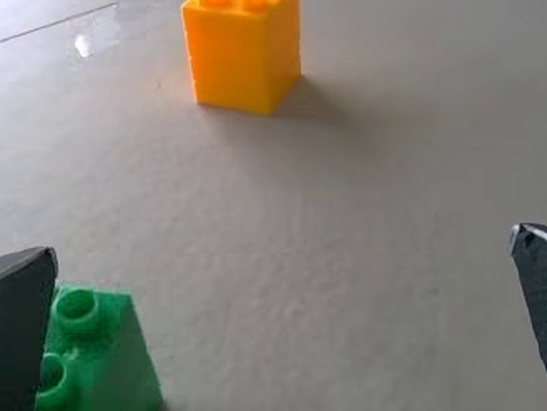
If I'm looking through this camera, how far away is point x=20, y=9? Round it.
33 centimetres
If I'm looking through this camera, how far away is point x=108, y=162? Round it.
22 centimetres
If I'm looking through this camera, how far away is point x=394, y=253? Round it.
18 centimetres
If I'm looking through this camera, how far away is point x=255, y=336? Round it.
16 centimetres
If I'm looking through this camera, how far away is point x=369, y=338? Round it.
16 centimetres
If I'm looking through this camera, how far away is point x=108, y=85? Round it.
26 centimetres
